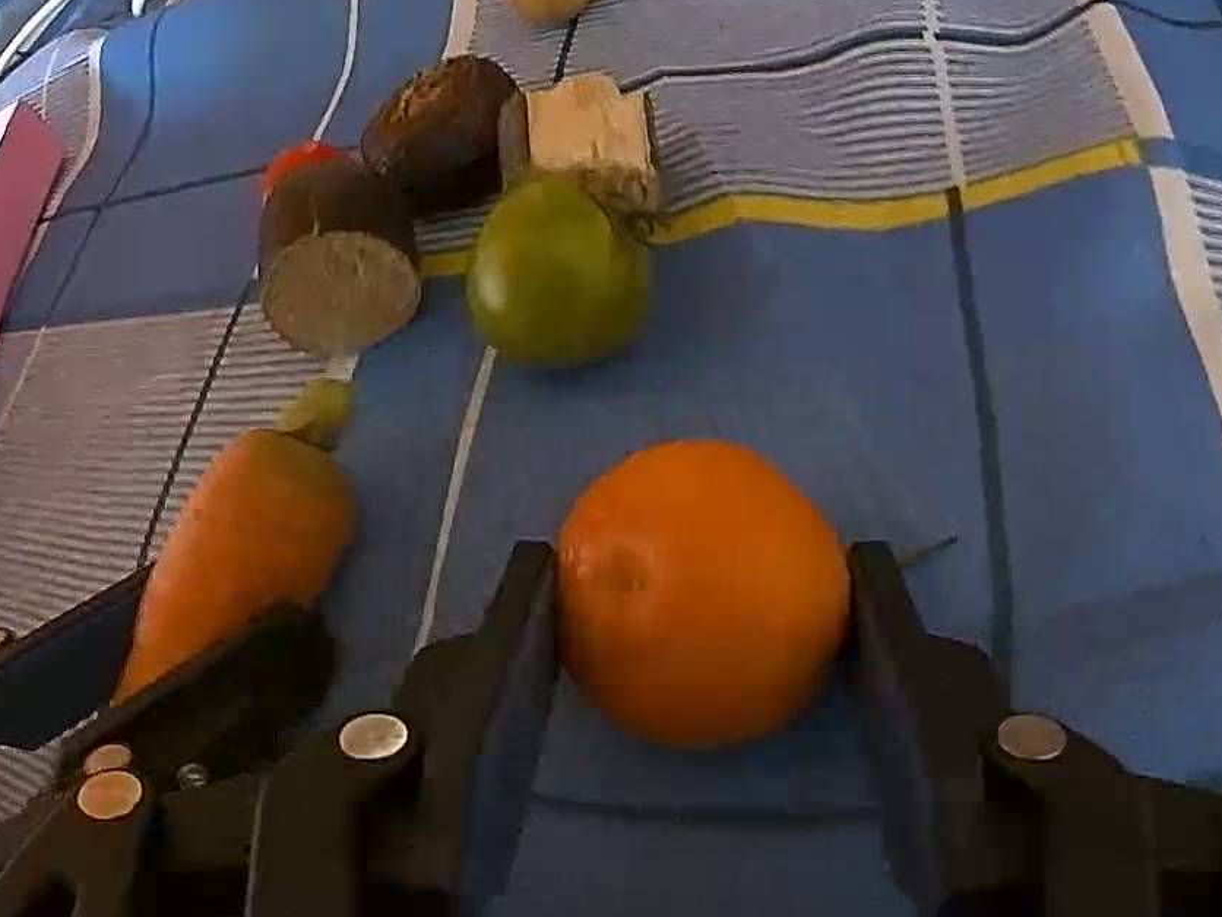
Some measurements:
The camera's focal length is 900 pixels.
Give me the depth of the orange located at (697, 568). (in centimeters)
10.1 centimeters
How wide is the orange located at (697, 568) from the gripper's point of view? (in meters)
0.035 meters
